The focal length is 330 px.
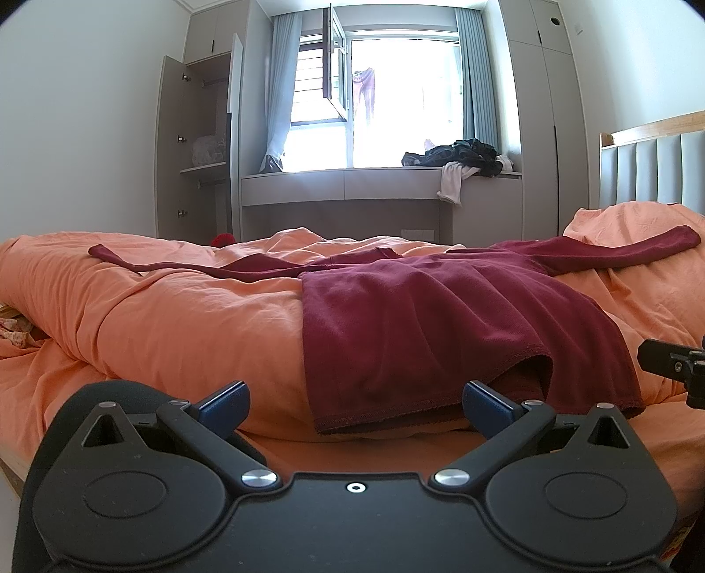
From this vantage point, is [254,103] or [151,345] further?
[254,103]

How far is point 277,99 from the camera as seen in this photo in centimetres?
220.7

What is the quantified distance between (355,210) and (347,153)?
517 mm

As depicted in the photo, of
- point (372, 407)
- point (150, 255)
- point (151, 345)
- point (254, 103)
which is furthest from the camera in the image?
point (254, 103)

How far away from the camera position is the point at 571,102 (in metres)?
1.65

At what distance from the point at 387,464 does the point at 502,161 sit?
220.0cm

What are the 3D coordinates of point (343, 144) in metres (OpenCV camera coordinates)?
(-0.125, -1.355, 2.557)

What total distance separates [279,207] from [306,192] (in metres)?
0.60

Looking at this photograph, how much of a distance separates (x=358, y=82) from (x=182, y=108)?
1554 millimetres

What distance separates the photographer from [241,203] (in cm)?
207.6

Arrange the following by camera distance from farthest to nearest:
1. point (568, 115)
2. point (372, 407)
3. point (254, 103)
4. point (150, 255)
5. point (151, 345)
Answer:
1. point (254, 103)
2. point (568, 115)
3. point (150, 255)
4. point (151, 345)
5. point (372, 407)

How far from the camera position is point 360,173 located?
198.6 centimetres

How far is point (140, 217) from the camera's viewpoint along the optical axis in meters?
1.73

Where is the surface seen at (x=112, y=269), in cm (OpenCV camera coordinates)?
(-41.9, -6.1, 45.0)

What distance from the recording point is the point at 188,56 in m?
1.78

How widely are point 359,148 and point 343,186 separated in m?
0.86

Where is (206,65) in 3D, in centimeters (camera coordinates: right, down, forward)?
(-117.1, -186.4, 186.7)

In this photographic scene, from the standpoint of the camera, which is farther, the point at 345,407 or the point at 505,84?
the point at 505,84

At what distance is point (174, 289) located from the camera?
1.225ft

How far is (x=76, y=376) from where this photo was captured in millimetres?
398

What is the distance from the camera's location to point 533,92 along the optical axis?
1.68 metres

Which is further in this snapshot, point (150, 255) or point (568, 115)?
point (568, 115)

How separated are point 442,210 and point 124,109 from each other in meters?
2.33
